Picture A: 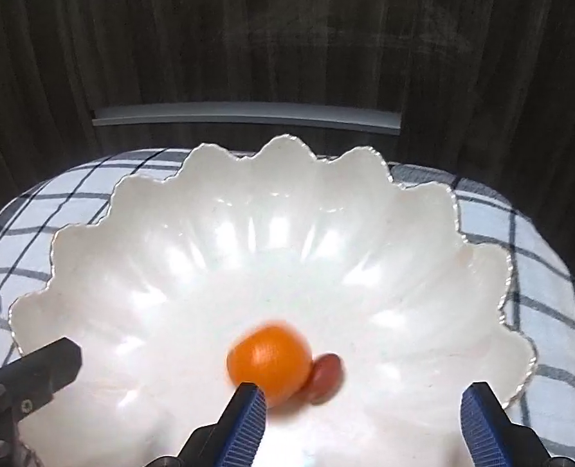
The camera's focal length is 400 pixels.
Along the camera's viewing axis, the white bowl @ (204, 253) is 11.5 in out.
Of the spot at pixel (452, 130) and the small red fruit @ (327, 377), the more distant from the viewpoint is the spot at pixel (452, 130).
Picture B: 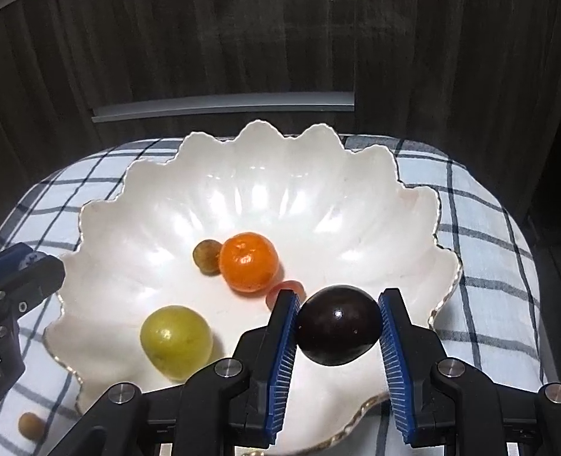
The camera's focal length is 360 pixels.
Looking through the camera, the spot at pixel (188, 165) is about 13.0 in away.
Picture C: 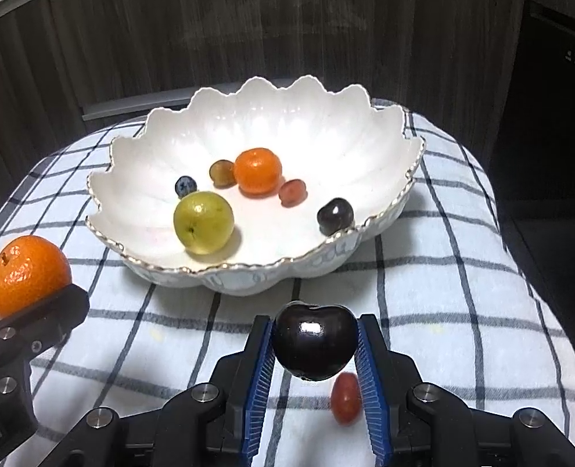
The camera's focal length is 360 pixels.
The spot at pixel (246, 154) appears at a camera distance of 12.6 in.
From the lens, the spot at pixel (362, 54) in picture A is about 20.7 in away.
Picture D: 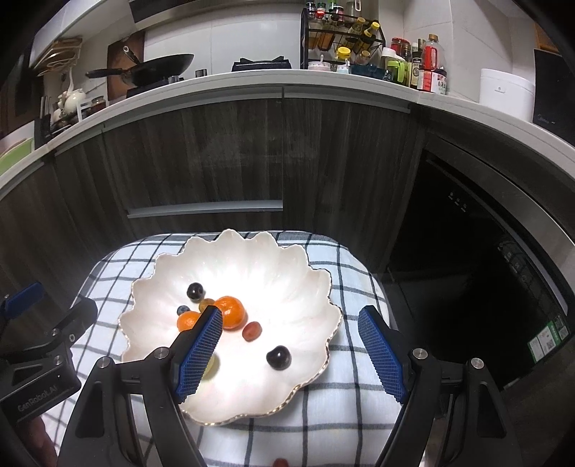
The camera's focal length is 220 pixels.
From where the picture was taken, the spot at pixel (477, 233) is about 13.4 in away.
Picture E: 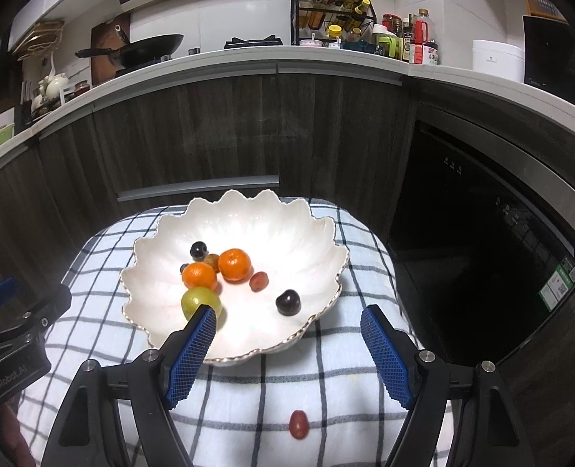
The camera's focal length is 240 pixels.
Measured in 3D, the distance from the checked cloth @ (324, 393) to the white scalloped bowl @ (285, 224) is 9.7 in.
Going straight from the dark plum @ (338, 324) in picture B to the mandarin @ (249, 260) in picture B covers 6.2 in.
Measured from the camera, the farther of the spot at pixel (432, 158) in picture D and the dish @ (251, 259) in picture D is the spot at pixel (432, 158) in picture D.
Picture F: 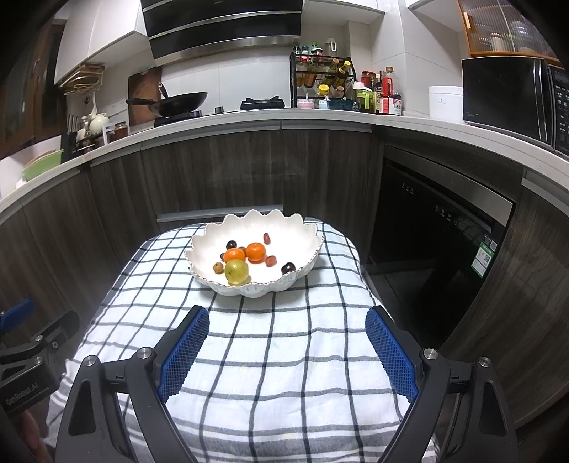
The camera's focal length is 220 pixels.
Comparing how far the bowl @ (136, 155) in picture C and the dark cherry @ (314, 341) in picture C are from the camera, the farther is the bowl.
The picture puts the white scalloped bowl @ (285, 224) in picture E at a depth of 14.4 in.
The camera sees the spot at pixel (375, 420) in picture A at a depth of 7.5 in.
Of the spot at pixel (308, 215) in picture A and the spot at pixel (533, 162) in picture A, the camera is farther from the spot at pixel (533, 162) in picture A.
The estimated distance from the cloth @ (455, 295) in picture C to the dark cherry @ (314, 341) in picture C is 6.5 in.
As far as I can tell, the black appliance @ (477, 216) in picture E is 15.1 in from the camera.
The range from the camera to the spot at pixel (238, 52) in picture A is 22.4 in.
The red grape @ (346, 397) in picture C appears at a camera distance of 7.2 in.
